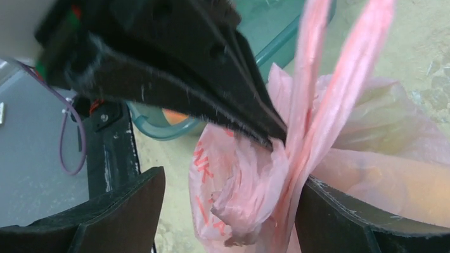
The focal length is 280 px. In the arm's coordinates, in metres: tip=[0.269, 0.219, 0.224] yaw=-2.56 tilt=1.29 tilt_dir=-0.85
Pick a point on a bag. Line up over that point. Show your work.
Bag: at (366, 142)
Going straight down, the gripper lands at: (305, 217)
Gap right in the image ~ 0.077 m
Gap up in the image ~ 0.057 m
Image right, in the arm's axes = (cos(yaw), sin(yaw)) = (cos(-2.56), sin(-2.56)) = (-0.836, -0.549)
Image up, in the arm's axes = (-sin(yaw), cos(yaw)) = (0.549, -0.836)
Move = gap right * image right + gap up * image up = 0.077 * (-0.836, -0.549) + 0.057 * (0.549, -0.836) = (-0.033, -0.090) m
Target = tip + move = (0.269, 0.219) + (-0.033, -0.090) = (0.236, 0.129) m
Distance to move = sqrt((-0.033)**2 + (-0.090)**2) = 0.096 m
Lined up before moving (within 0.02 m)? 0.096 >= 0.02, so no
